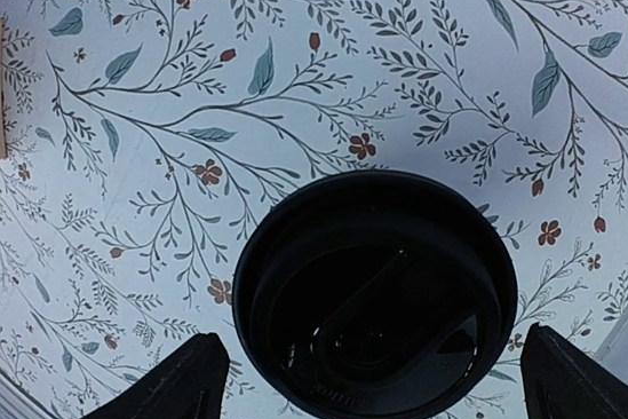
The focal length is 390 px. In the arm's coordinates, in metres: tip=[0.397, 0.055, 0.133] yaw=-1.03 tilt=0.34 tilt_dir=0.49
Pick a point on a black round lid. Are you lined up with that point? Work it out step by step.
Black round lid: pixel (375, 298)
Going straight down, the gripper lands at: (371, 342)
Error right in the image ≈ 0.002 m
Error up in the image ≈ 0.014 m
Image right, in the arm's axes = (cos(yaw), sin(yaw)) = (cos(-1.03), sin(-1.03)) = (0.515, -0.857)
Image up, in the arm's axes = (-sin(yaw), cos(yaw)) = (0.857, 0.515)
Move = error right × image right + error up × image up = 0.002 × (0.515, -0.857) + 0.014 × (0.857, 0.515) = (0.013, 0.005) m
Target = tip + move = (0.397, 0.055) + (0.013, 0.005) = (0.410, 0.060) m
Distance to move = √(0.013² + 0.005²) = 0.014 m
Lined up (within 0.02 m)? 0.014 < 0.02, so yes
